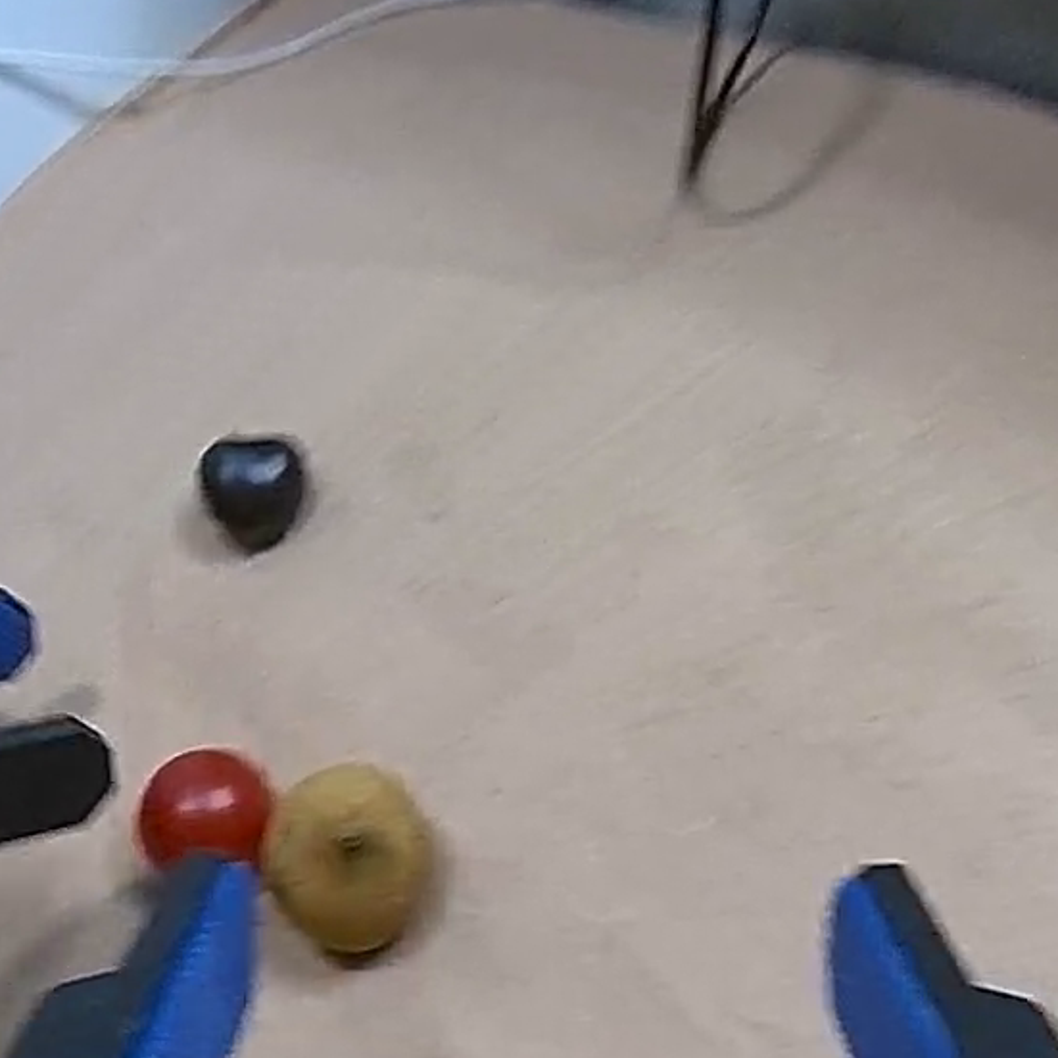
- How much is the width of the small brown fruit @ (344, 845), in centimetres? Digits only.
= 2.5
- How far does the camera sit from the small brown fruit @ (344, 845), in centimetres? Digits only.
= 17.1
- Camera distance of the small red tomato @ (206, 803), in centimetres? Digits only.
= 19.0
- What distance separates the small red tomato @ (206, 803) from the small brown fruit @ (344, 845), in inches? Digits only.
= 1.3
